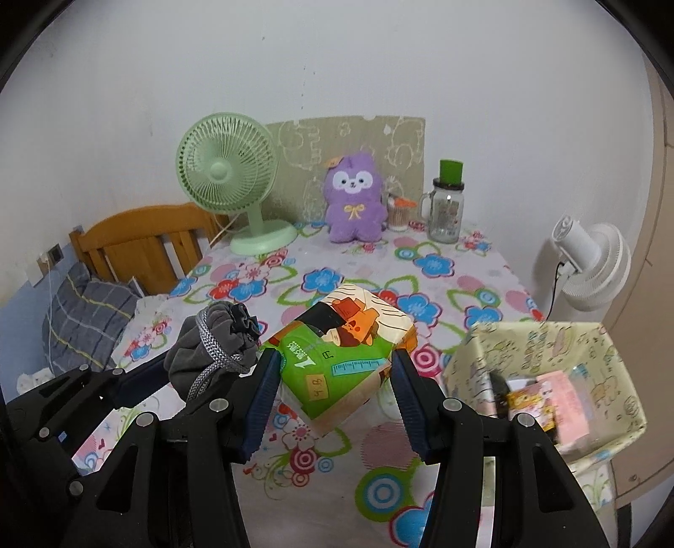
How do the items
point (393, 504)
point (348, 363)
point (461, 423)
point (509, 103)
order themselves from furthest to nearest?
point (509, 103)
point (393, 504)
point (348, 363)
point (461, 423)

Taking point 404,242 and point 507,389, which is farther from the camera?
point 404,242

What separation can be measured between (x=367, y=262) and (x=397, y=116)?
0.386 metres

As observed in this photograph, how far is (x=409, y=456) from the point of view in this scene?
212 mm

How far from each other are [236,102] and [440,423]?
30.09 inches

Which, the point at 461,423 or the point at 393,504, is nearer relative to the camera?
the point at 461,423

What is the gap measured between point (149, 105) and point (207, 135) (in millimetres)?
457

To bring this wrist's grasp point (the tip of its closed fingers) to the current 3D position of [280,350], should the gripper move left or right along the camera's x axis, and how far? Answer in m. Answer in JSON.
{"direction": "left", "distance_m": 0.028}

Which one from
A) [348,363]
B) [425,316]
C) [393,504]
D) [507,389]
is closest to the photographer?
[348,363]

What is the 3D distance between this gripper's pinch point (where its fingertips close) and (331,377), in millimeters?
17

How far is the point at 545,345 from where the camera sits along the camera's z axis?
20.9cm

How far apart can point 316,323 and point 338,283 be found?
323 mm

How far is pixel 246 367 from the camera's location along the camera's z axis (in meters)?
0.128

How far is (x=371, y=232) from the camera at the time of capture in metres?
0.572

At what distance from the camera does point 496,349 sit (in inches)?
8.81

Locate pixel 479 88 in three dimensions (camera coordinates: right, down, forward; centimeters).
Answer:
(37.0, -51.3, 43.7)

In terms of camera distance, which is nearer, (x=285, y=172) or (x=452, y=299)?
(x=452, y=299)

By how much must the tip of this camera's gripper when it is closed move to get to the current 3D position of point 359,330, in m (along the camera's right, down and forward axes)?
(0.012, -0.015, 0.003)

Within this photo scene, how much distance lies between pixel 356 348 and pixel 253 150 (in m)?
0.437

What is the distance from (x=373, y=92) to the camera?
49.8 cm

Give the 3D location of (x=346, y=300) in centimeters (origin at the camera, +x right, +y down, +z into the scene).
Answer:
(0.7, 0.7, 14.7)

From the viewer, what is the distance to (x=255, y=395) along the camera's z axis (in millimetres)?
84

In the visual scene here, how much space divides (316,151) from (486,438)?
0.682 metres

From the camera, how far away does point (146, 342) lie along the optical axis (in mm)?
361

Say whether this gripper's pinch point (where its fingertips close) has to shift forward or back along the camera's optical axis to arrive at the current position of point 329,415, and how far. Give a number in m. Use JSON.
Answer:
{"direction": "back", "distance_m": 0.020}

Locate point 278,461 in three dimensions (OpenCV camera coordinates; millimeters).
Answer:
(-57, 175, 218)

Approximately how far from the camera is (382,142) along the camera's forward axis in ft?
1.883
